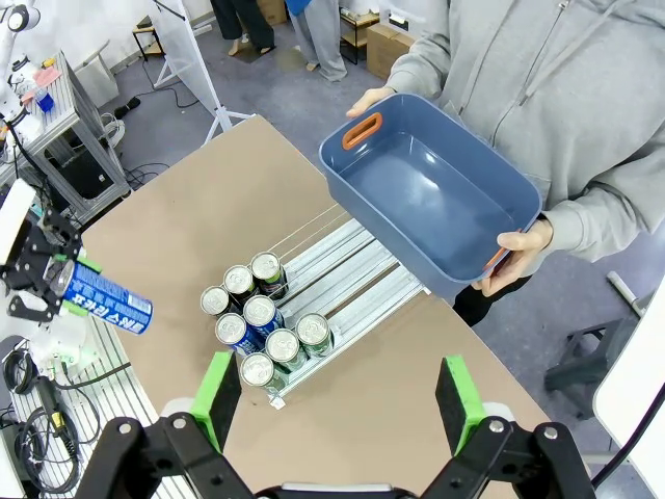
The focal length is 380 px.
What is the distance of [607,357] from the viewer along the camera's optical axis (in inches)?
41.84

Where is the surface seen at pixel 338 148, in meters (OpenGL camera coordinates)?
(0.010, 0.170, -0.565)

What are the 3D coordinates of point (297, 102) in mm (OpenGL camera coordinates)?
(-212, 969, -2193)

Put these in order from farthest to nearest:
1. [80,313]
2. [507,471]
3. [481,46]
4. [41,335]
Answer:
[41,335], [481,46], [80,313], [507,471]

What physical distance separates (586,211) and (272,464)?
673 millimetres

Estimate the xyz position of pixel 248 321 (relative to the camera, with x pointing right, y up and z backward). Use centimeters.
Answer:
(-13.0, -10.0, -57.4)

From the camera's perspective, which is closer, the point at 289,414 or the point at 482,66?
the point at 482,66

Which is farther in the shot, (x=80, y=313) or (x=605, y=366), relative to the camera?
(x=605, y=366)

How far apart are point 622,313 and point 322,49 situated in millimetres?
2288

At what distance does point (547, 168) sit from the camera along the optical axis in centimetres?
51.4

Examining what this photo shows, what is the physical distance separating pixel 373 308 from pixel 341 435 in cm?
24.7

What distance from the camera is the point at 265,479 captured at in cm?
59.1

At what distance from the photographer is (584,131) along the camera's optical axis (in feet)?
1.369

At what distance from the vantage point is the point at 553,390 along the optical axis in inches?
56.06

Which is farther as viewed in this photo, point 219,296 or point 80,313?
point 219,296

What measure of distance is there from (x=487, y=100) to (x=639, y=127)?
0.249 meters

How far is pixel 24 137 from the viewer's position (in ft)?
3.831

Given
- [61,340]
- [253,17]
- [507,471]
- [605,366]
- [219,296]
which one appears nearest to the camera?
[507,471]

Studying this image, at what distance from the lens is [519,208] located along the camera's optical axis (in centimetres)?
51.5

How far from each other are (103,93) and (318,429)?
9.519ft

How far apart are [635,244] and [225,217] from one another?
2196mm

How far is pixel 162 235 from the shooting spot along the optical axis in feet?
2.706

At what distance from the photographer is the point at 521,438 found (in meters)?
0.089
